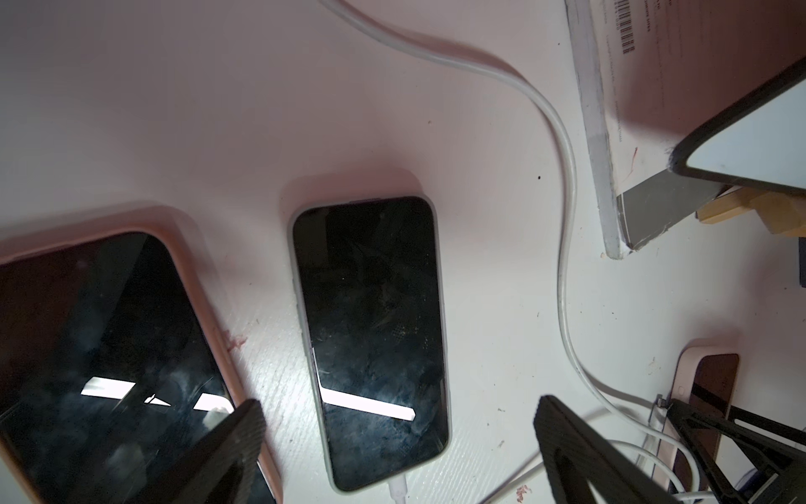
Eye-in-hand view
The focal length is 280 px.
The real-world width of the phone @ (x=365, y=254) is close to 72 millimeters.
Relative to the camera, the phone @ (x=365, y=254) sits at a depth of 140 millimeters.
